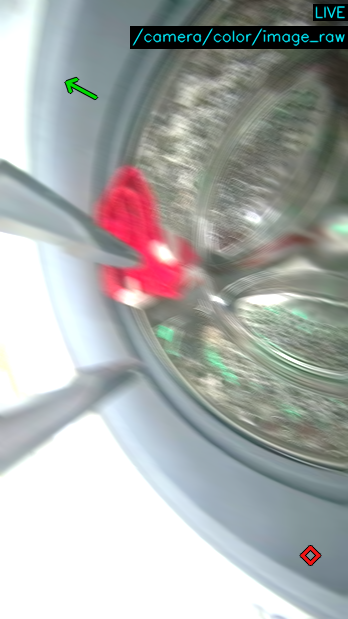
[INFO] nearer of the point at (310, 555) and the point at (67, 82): point at (310, 555)
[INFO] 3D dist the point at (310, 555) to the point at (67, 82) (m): 0.28
